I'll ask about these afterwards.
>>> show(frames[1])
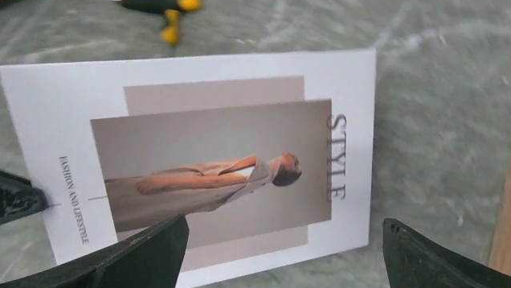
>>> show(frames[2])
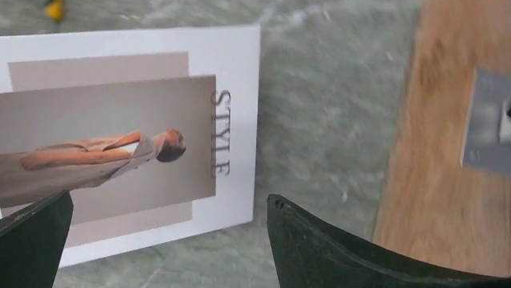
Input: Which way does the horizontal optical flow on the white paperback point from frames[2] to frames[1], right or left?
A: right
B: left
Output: A
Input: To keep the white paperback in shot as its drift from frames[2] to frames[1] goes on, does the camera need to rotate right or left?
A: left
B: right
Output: B
